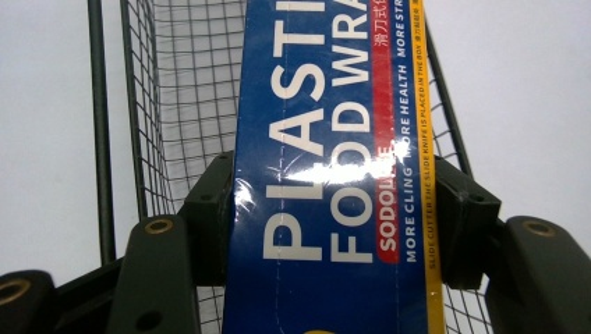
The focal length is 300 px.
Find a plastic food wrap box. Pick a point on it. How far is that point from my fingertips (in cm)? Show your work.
Where the fingertips would meet: at (323, 184), depth ≈ 11.2 cm
Plastic food wrap box: at (333, 262), depth ≈ 7.5 cm
Forward = object depth − fingertip depth = 7.5 − 11.2 = -3.7 cm
Right of the fingertips ≈ -0.1 cm
Down from the fingertips ≈ 1.7 cm
Distance = √(forward² + right² + down²) = √((-3.7)² + (-0.1)² + 1.7²) = 4.1 cm
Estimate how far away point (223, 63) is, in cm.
22.8
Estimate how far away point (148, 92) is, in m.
0.21
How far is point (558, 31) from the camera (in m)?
0.27
